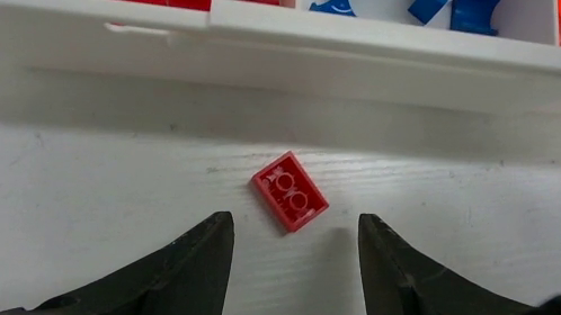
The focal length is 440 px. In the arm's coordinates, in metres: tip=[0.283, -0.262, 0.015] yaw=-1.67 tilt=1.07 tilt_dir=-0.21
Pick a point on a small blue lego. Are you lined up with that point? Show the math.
Small blue lego: at (471, 8)
Where the gripper would land if lowered vertically: (300, 223)
Gap right in the image: about 0.068 m
Gap up in the image: about 0.085 m
Image right, in the arm's axes = (cos(yaw), sin(yaw)) = (cos(-1.67), sin(-1.67)) = (-0.099, -0.995)
Image up, in the arm's axes = (-sin(yaw), cos(yaw)) = (0.995, -0.099)
Move = gap right * image right + gap up * image up = 0.068 * (-0.099, -0.995) + 0.085 * (0.995, -0.099) = (0.078, -0.076) m
Goal = tip + move = (0.283, -0.262) + (0.078, -0.076) = (0.361, -0.338) m
Distance to move = sqrt(0.078^2 + (-0.076)^2) = 0.109 m
Lined up (within 0.02 m)? 0.109 >= 0.02, so no
